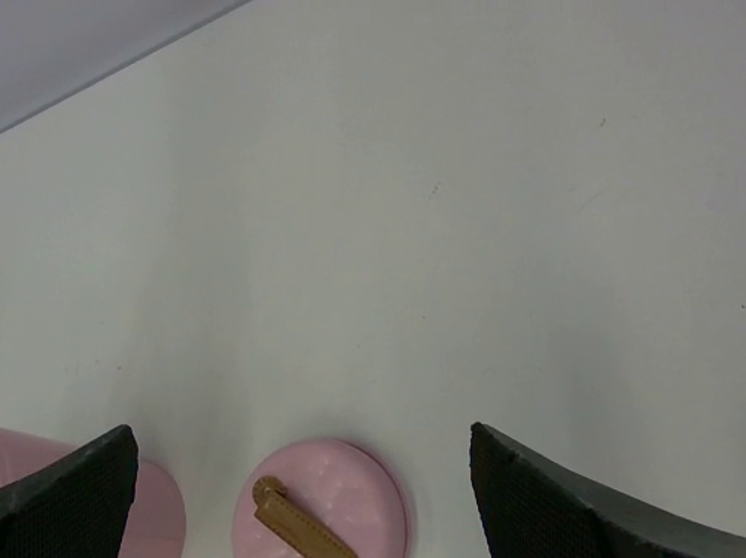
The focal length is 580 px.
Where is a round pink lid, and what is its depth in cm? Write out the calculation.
Position in the image: (337, 482)
Edge pixels: (233, 534), (407, 534)
Size in pixels = 407 - 233 = 174 px
Real size: about 10.3 cm
Depth = focal length * real size / size in pixels = 580 * 10.3 / 174 = 34.3 cm
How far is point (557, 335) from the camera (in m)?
0.315
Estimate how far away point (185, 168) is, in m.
0.511
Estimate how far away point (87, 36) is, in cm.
61.1
